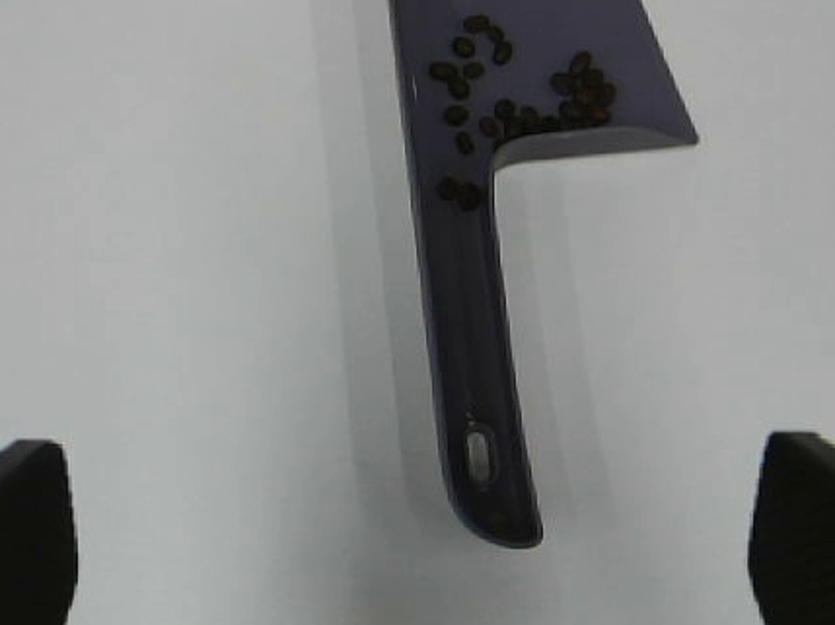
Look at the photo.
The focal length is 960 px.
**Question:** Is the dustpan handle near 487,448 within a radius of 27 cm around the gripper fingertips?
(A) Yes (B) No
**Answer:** A

